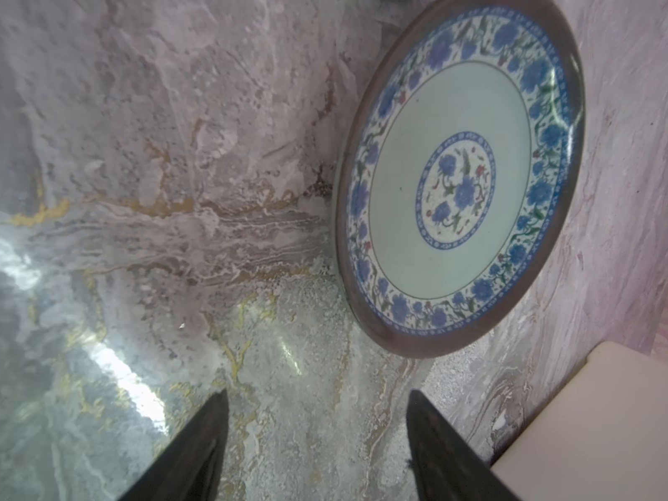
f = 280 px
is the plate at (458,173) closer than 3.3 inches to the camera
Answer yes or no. No.
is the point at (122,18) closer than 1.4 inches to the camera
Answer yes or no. No.
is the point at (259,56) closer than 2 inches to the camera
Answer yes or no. No.
